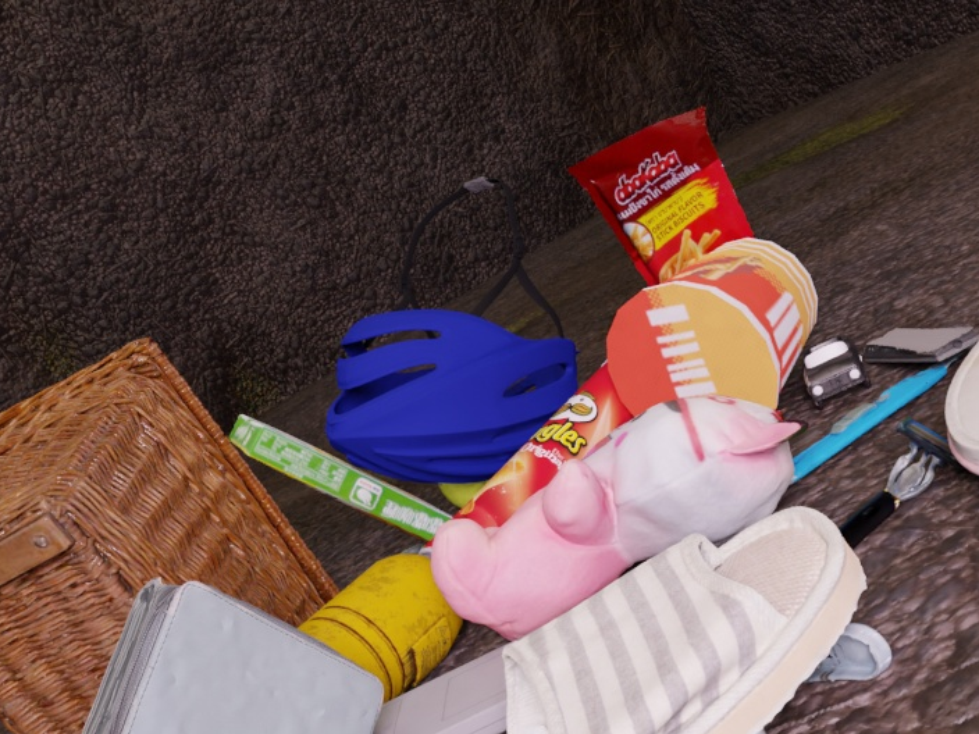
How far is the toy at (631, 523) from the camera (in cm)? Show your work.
Endpoints: (445, 601), (800, 425)
Real size ≈ 21.9 cm
Apparent size = √((800 - 445)² + (601 - 425)²) = 396 px
Focal length ≈ 1280 px
Distance = focal length × real size / apparent size = 1280 × 21.9 / 396 = 70.8 cm
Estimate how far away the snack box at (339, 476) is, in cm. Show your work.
Endpoints: (233, 428), (438, 528)
Real size ≈ 16.8 cm
Apparent size = √((438 - 233)² + (528 - 428)²) = 228 px
Distance = focal length × real size / apparent size = 1280 × 16.8 / 228 = 94.3 cm
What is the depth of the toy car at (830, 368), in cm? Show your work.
Endpoints: (804, 384), (860, 357)
Real size ≈ 4.2 cm
Apparent size = √((860 - 804)² + (384 - 357)²) = 62 px
Distance = focal length × real size / apparent size = 1280 × 4.2 / 62 = 86.7 cm
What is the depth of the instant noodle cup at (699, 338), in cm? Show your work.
Endpoints: (610, 327), (813, 326)
Real size ≈ 14.2 cm
Apparent size = √((813 - 610)² + (327 - 326)²) = 203 px
Distance = focal length × real size / apparent size = 1280 × 14.2 / 203 = 89.5 cm
